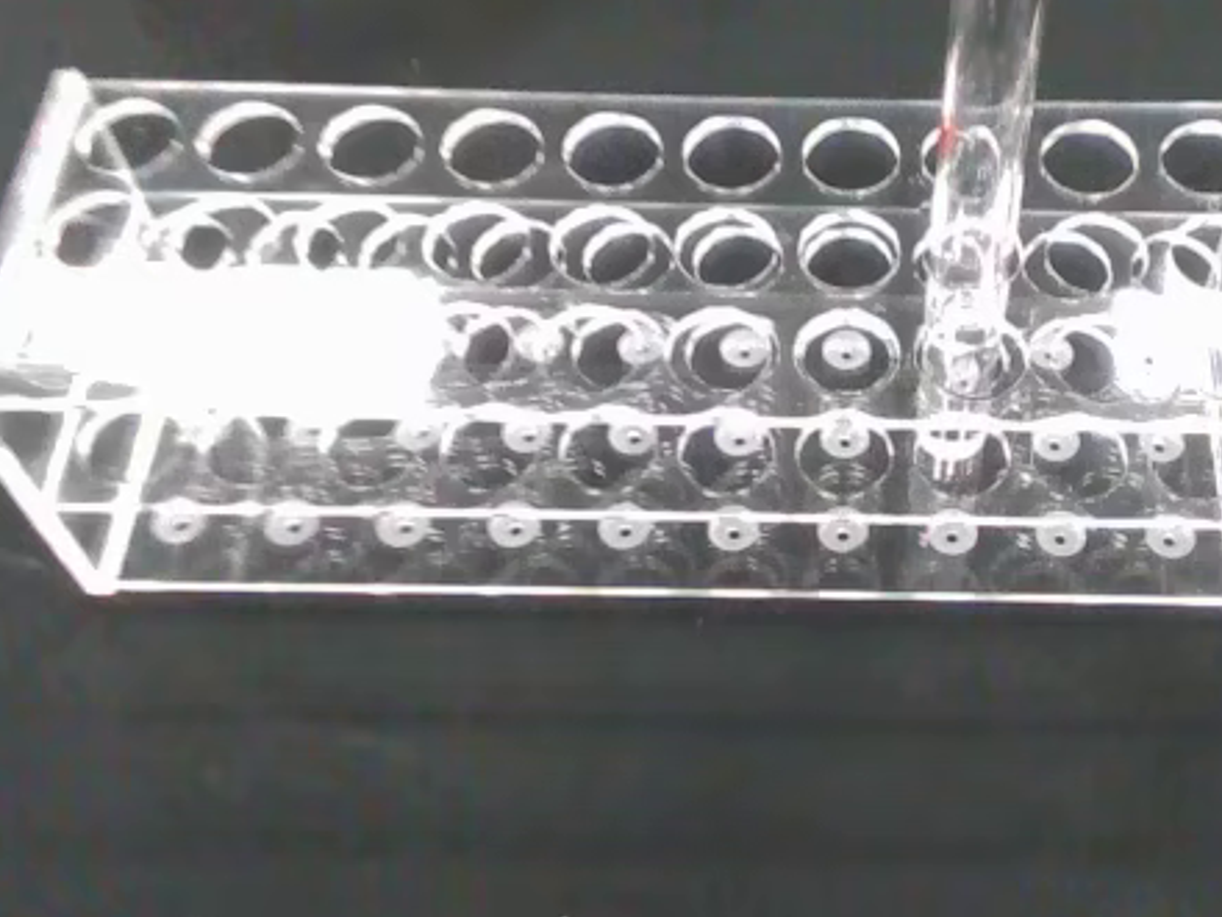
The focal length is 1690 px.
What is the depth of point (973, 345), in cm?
33.5
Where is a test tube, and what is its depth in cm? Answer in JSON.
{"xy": [995, 79], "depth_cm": 29.0}
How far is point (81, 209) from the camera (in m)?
0.342
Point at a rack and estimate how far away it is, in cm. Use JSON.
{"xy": [651, 409], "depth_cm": 33.3}
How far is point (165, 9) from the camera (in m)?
0.453
